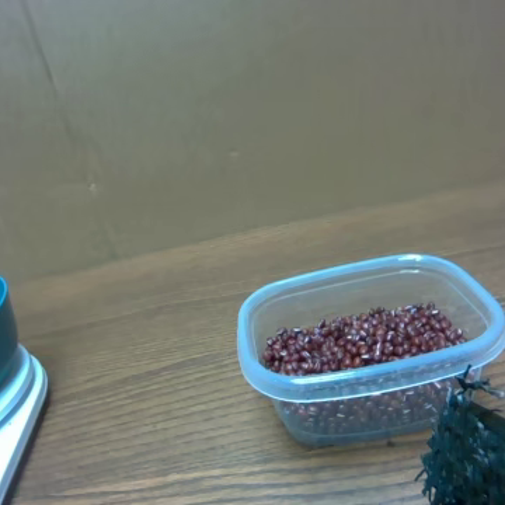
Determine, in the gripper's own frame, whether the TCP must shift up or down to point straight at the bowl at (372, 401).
Down.
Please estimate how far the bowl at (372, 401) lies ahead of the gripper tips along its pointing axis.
13.1cm.
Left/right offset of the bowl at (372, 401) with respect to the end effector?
Right by 8.8cm.
